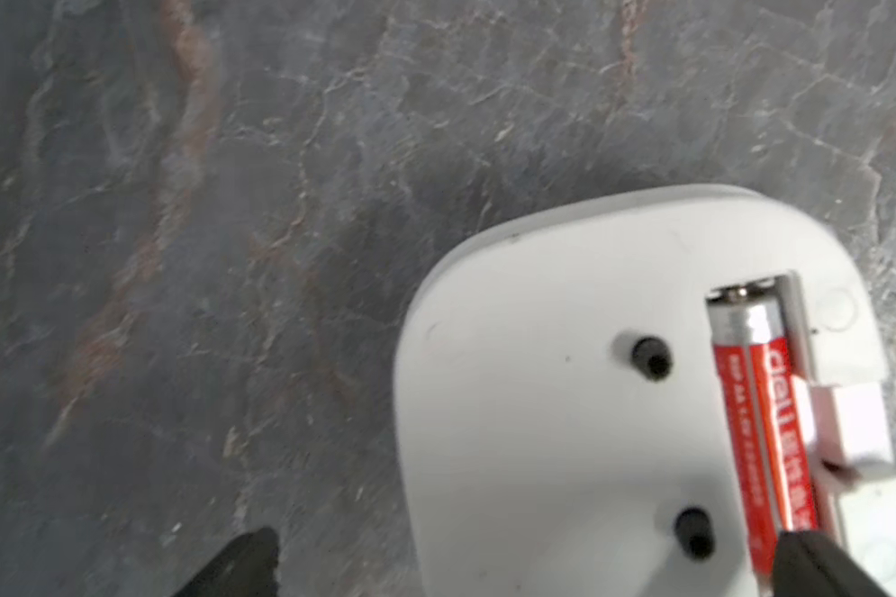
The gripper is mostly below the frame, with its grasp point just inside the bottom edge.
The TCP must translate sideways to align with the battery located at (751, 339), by 4.3 cm to the right.
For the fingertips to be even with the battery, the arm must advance 2.7 cm.
